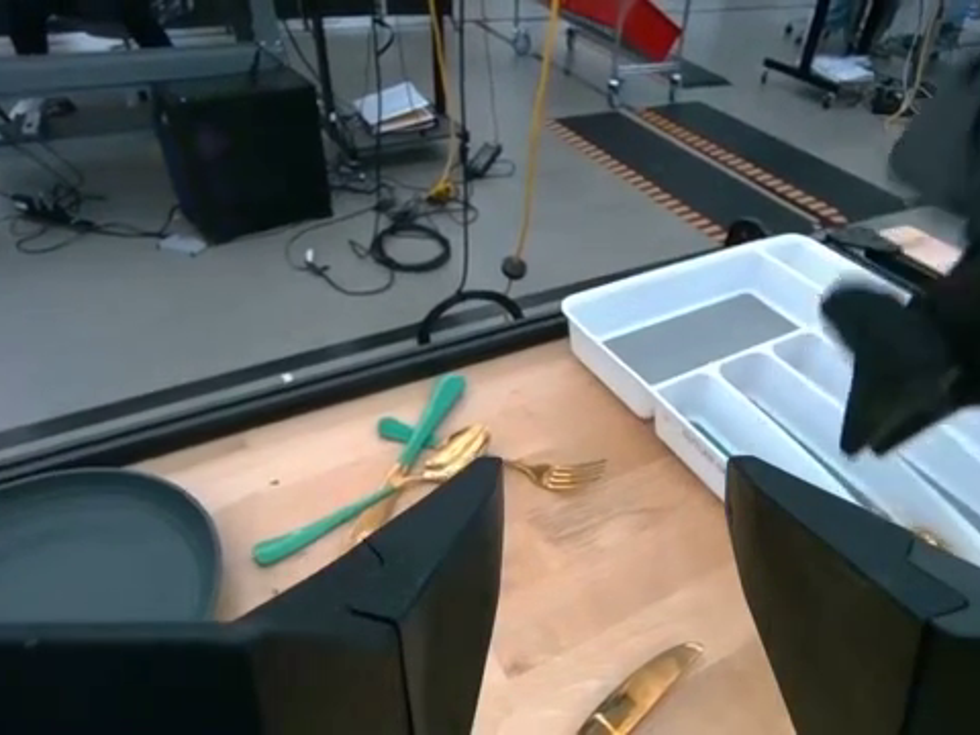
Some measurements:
- In the end effector's frame, what's the up/down move from the current aim to the green handle seen at (x=280, y=548)? No need to be exact. Tell me briefly.
- Roughly 185 millimetres down.
- Looking at this frame, should the TCP go left to align with the green handle seen at (x=280, y=548)?
- yes
- How far must I push the gripper forward so the fingertips line up with the green handle seen at (x=280, y=548)? No need to be exact. Tell me briefly.
- Still 250 millimetres.
